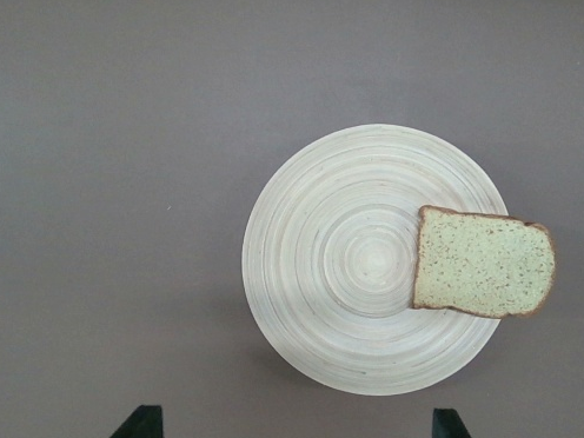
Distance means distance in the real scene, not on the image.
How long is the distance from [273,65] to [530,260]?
0.350 meters

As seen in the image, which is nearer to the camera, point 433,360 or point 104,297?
point 433,360

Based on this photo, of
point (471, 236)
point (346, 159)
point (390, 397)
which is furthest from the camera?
point (390, 397)

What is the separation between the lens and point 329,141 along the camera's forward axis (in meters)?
0.490

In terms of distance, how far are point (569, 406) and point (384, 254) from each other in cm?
29.0

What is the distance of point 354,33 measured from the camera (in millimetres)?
519

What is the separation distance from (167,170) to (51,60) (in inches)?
7.16

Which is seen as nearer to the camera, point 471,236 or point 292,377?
point 471,236

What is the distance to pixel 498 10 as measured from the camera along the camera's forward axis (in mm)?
501

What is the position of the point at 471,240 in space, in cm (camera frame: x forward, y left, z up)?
(46.7, -19.0, -2.3)

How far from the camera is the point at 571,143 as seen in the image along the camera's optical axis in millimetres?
497

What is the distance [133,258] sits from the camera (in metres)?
0.554

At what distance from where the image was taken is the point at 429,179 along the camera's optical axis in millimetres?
493

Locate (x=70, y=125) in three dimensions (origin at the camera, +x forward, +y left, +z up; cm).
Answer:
(55.5, 25.6, 10.8)

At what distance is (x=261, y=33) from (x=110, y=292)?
0.350m

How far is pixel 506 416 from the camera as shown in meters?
0.515

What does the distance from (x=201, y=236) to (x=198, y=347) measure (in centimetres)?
13.5

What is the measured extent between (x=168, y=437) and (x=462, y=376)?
0.364 m

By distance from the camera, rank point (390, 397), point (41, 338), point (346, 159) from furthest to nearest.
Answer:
point (41, 338) > point (390, 397) > point (346, 159)

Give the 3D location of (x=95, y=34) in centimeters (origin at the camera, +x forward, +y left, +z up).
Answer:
(54.8, 22.2, 20.9)

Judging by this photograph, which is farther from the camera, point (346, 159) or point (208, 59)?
point (208, 59)

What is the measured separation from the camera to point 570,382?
0.505 m

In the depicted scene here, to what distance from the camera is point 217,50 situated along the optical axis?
0.535 meters
